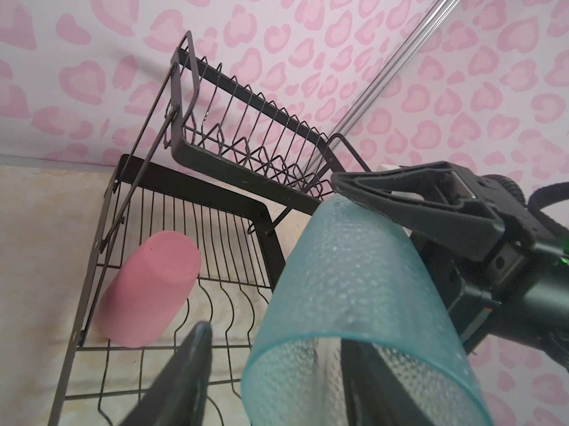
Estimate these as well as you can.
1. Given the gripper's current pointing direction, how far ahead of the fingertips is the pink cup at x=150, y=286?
around 12.8 centimetres
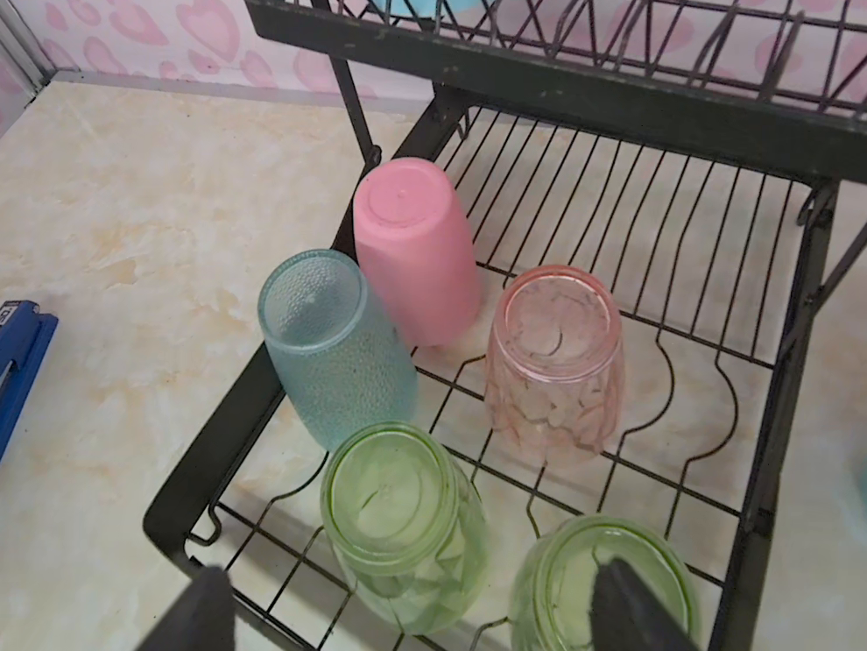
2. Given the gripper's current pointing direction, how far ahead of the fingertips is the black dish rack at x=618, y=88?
around 13.2 centimetres
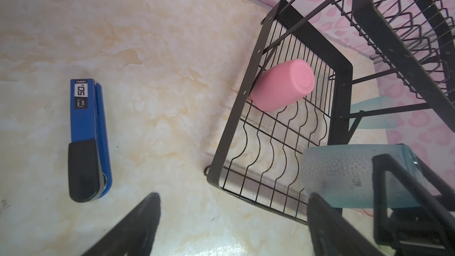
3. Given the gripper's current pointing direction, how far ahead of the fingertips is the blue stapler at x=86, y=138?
around 10.7 centimetres
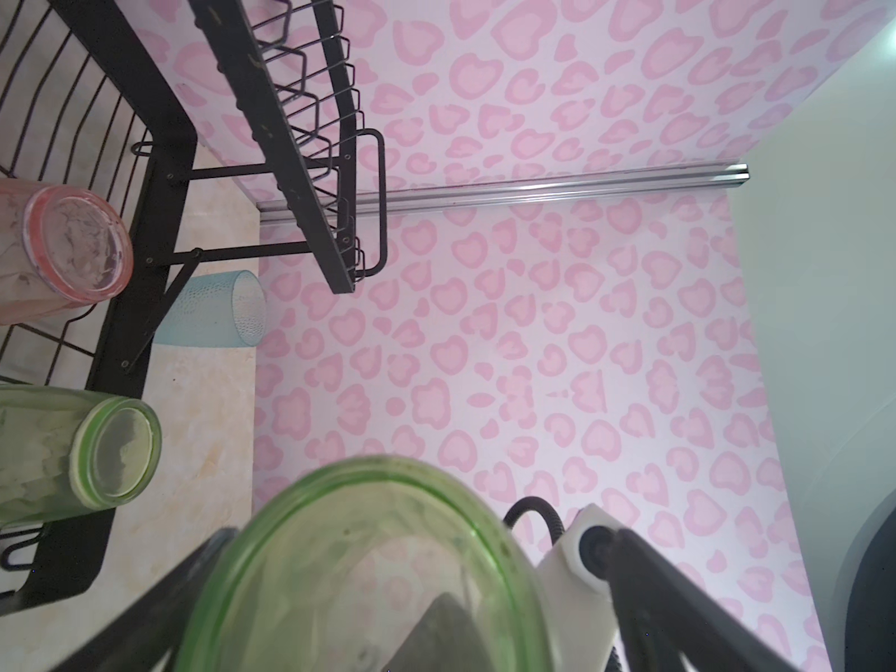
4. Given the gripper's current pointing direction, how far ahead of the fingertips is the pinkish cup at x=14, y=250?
around 13.0 centimetres
